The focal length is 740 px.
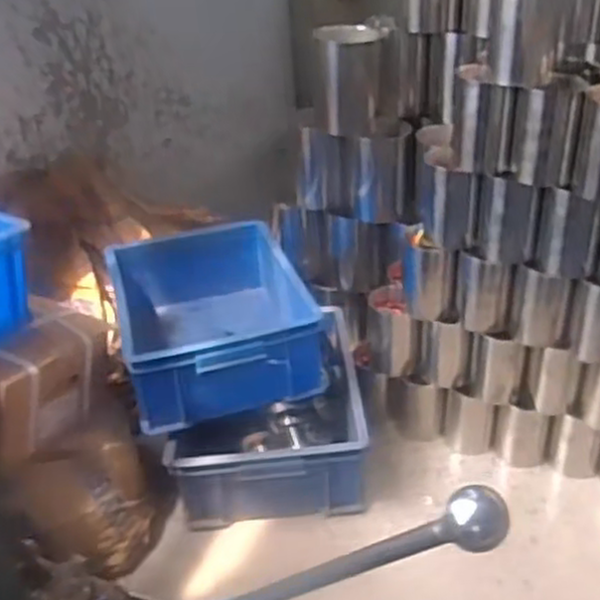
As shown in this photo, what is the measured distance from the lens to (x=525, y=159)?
0.95 m

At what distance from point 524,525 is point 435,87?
0.72 metres

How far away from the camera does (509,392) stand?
113.1cm

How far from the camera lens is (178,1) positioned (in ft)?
5.55

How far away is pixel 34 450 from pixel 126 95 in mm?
916

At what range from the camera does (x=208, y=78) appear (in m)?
1.88

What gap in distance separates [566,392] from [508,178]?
35.8 centimetres

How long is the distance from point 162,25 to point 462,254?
0.97m

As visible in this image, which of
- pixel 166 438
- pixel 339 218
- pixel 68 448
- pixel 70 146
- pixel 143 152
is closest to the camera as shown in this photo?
pixel 68 448

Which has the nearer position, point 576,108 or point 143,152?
point 576,108

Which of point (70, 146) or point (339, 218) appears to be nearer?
point (339, 218)

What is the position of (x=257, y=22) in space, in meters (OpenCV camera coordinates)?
(-0.110, -0.744, 2.007)

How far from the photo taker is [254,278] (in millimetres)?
1377

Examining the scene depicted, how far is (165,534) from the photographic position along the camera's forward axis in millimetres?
1100

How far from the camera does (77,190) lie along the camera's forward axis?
4.703 feet

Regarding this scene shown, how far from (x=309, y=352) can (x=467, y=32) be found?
575 millimetres

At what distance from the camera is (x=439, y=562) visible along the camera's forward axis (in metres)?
1.02

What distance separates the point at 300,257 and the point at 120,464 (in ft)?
1.73

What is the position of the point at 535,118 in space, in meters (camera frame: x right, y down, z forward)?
(0.299, -0.230, 0.917)

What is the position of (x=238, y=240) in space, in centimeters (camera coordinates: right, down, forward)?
(-10.8, -10.7, 135.4)

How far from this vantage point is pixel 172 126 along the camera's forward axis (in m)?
1.79

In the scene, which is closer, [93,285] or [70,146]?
[93,285]

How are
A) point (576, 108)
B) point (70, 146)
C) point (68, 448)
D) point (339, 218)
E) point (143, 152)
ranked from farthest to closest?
point (143, 152) → point (70, 146) → point (339, 218) → point (68, 448) → point (576, 108)
